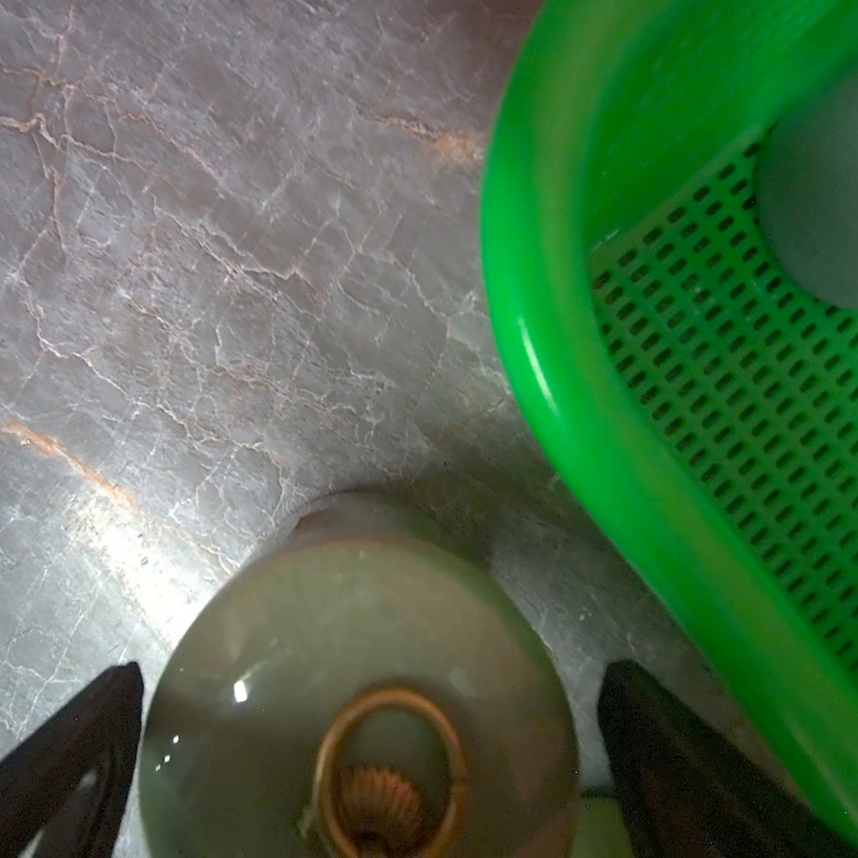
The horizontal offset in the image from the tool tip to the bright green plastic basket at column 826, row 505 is 0.163 m to the right.
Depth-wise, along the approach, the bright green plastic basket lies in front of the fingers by 0.079 m.
